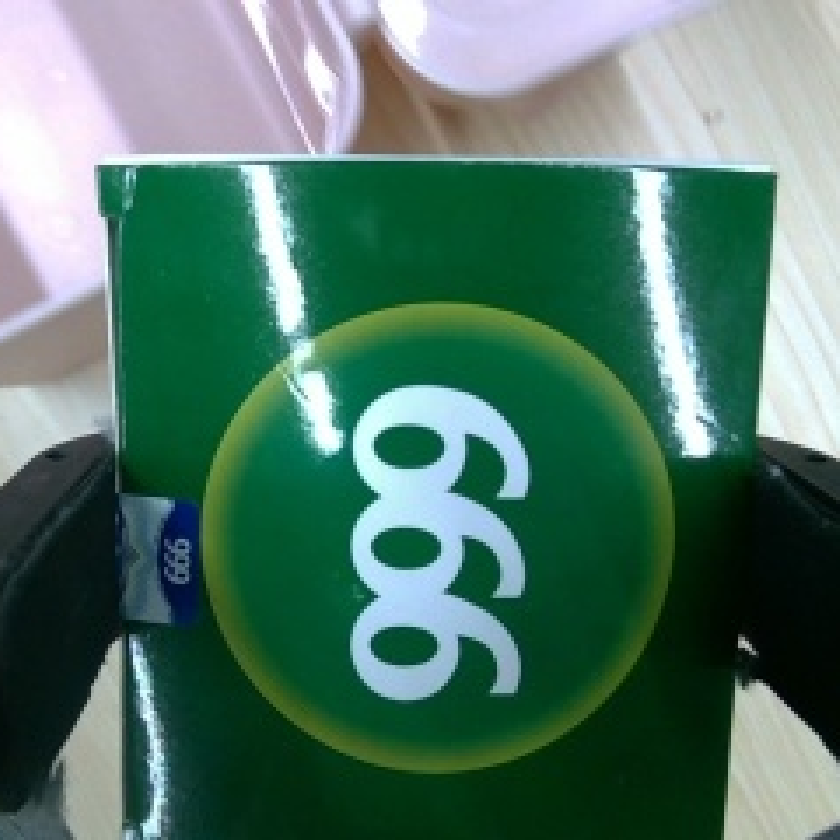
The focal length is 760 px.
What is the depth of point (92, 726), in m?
0.31
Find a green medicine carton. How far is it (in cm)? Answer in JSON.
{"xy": [439, 341], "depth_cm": 8.4}
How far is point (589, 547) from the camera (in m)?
0.09
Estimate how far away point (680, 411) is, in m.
0.08
